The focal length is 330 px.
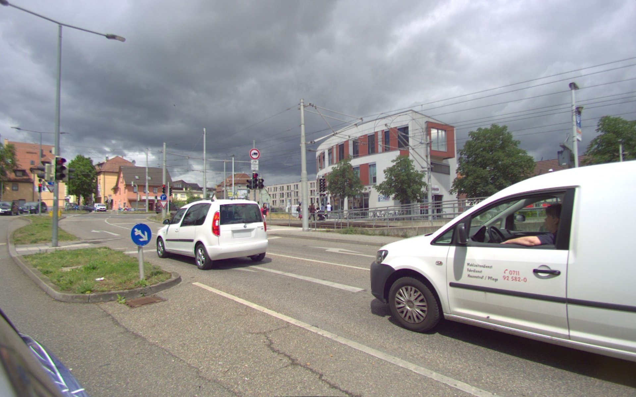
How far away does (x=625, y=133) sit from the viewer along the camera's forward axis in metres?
23.9

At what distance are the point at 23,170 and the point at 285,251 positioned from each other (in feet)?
256

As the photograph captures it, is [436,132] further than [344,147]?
No

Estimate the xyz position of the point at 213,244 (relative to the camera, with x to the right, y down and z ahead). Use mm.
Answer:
(-2206, 1017, 7298)

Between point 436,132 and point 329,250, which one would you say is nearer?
point 329,250

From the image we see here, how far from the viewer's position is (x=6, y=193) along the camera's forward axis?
6122 centimetres

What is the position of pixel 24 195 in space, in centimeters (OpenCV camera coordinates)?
(-5492, -38, 6291)

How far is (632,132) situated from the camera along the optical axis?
23120mm

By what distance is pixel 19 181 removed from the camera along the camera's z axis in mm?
62811

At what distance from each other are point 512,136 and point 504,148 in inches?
44.0

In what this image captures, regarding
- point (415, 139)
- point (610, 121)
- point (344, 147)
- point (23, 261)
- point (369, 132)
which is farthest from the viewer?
point (344, 147)

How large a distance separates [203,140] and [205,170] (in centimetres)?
372

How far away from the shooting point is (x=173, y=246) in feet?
28.4

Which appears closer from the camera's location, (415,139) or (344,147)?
(415,139)

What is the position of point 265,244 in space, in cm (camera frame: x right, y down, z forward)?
(-117, 114, 809)

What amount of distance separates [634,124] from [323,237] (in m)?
25.1

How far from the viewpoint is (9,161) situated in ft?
192

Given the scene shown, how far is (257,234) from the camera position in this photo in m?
8.02

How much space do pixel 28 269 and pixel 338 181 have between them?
120 feet

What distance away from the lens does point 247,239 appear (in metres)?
7.78

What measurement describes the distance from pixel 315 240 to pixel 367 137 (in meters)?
34.2

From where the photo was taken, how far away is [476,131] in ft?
103

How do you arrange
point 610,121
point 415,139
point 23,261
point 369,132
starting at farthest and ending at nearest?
1. point 369,132
2. point 415,139
3. point 610,121
4. point 23,261
